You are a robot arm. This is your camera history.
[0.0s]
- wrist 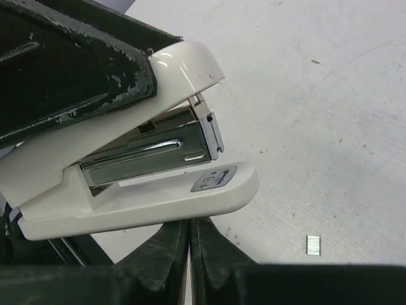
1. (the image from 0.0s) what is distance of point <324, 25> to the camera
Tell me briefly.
432 mm from the camera.
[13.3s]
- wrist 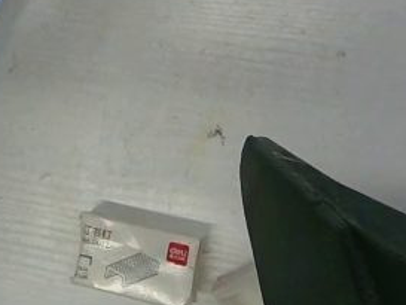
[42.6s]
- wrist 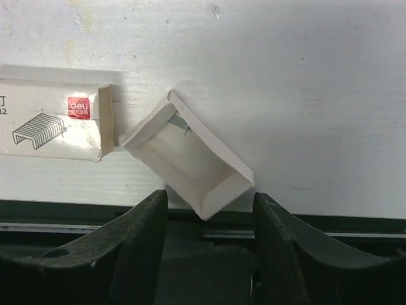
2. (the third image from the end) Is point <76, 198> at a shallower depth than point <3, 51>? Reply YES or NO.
NO.
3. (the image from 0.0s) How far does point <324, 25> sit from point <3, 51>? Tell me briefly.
416 mm or so.
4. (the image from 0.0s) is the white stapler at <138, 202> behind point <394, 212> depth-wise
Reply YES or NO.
NO.
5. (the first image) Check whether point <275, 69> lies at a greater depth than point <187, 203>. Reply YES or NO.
YES.
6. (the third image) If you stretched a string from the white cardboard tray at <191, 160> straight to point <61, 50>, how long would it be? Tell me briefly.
72 mm or so.
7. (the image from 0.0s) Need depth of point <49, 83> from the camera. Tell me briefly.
Approximately 101 mm.
